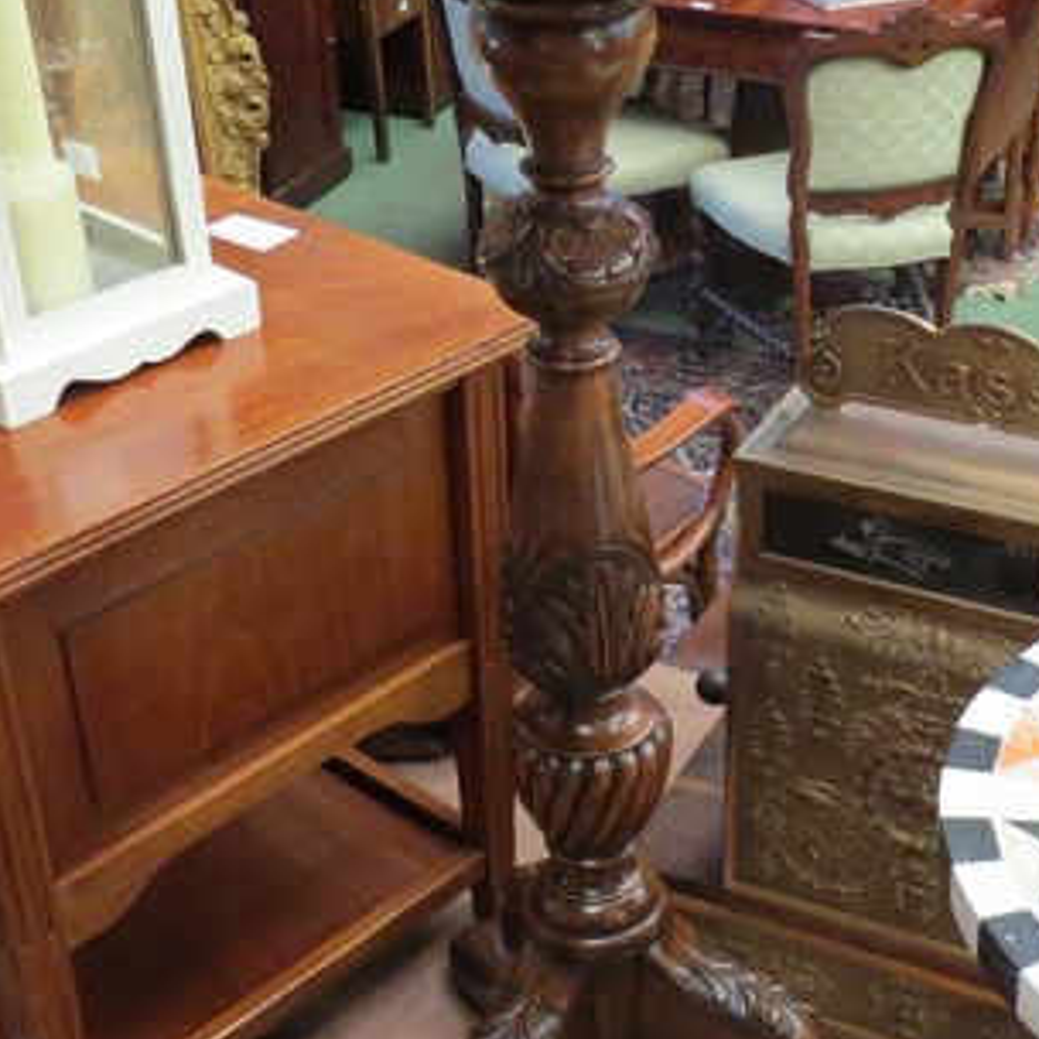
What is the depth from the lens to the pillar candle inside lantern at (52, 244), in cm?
164.2
